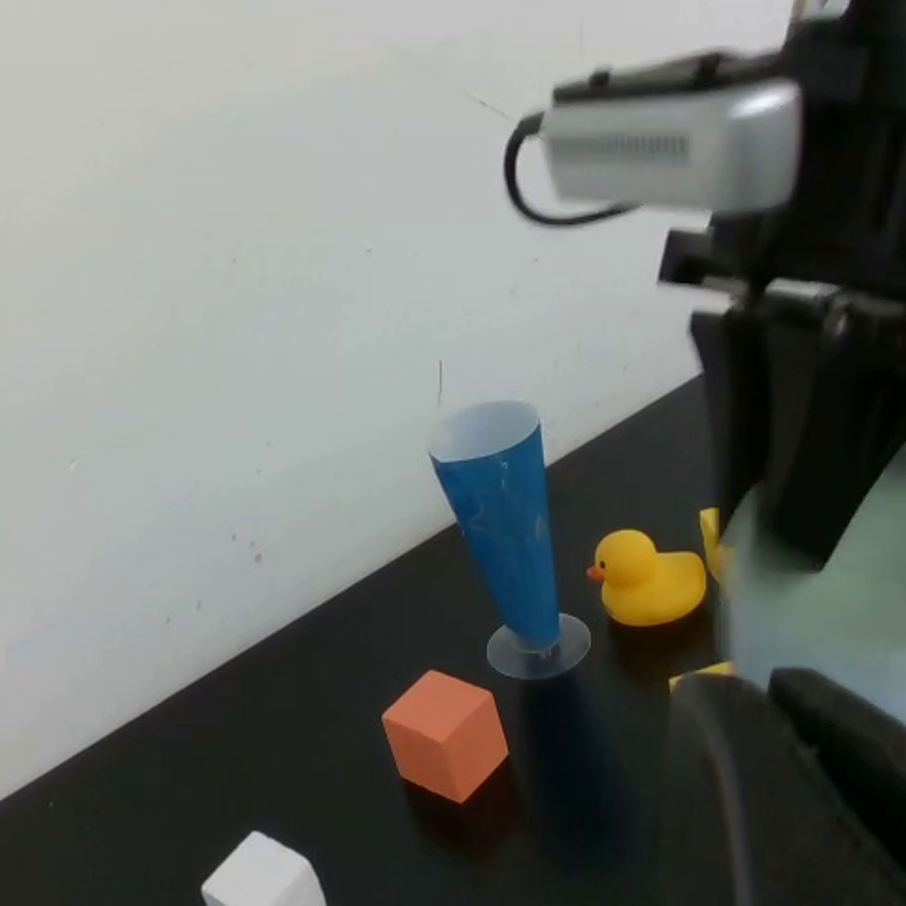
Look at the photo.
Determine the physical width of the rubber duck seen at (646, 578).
5.4 cm
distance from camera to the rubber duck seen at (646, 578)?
57.7 cm
